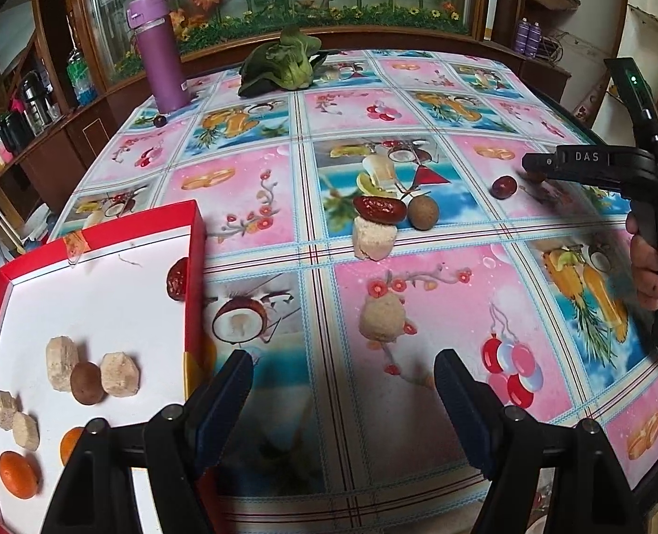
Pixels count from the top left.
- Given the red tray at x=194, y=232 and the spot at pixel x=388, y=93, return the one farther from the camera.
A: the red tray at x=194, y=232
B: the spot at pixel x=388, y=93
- B
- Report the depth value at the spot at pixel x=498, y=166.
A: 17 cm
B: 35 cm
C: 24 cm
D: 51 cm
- C
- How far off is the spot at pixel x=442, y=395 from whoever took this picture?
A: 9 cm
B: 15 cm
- A
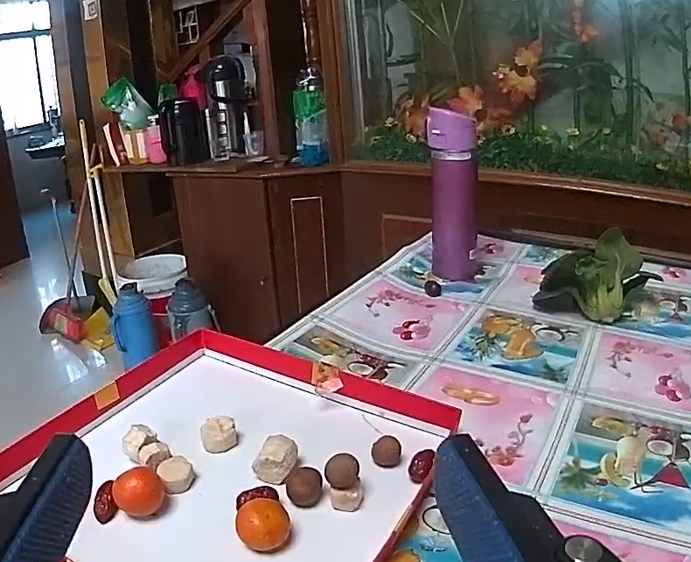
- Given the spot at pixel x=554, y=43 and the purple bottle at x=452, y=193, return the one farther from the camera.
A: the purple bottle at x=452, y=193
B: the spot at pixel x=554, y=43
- B
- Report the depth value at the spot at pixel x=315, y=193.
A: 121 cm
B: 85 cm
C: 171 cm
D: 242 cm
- C
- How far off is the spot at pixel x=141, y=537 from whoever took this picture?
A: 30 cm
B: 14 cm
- A
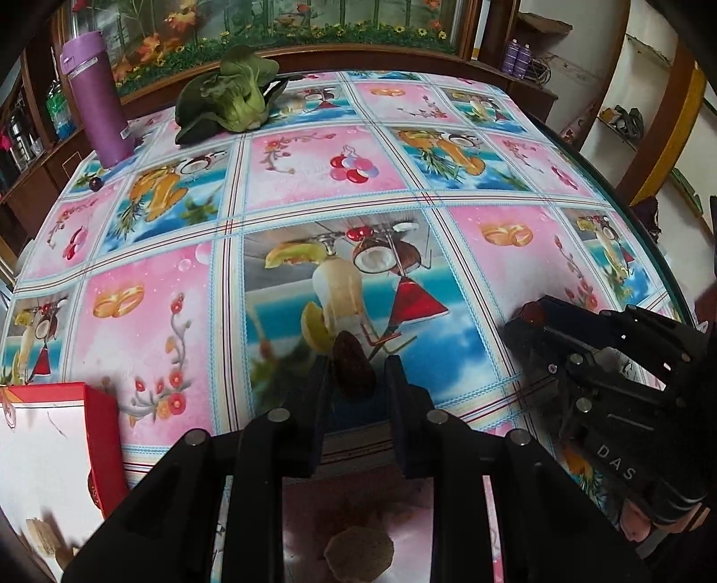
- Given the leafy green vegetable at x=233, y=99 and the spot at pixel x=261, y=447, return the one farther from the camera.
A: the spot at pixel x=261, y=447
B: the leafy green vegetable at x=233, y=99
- B
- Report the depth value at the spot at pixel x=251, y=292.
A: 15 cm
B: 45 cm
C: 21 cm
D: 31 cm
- A
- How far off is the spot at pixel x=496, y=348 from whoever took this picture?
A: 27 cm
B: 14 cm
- B
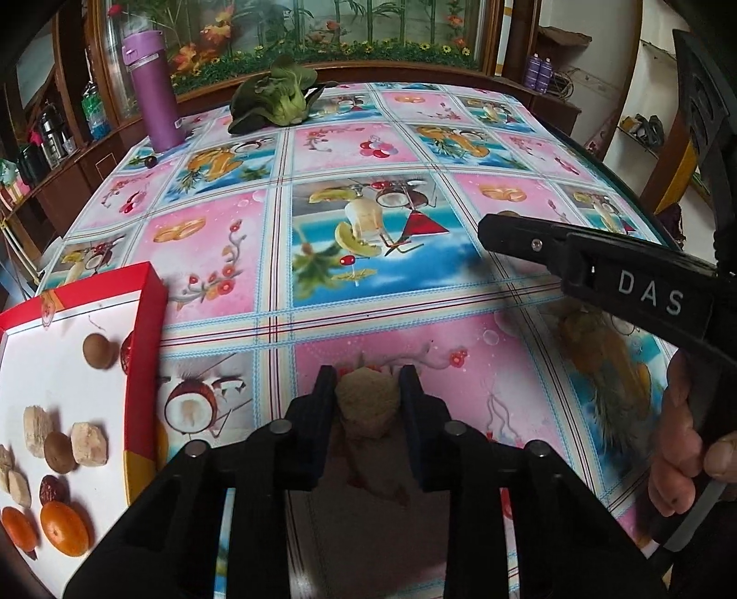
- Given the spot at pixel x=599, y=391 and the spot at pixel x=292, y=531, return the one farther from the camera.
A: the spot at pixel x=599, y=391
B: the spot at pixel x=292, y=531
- A
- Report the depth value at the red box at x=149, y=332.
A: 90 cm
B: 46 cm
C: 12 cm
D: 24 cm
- C
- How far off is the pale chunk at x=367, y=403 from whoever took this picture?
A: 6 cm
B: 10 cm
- B
